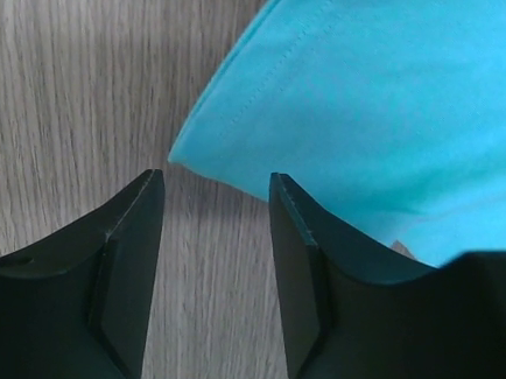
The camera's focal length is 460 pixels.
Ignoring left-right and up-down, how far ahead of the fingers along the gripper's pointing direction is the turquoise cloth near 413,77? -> 1 inch.
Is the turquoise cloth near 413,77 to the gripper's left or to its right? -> Right.
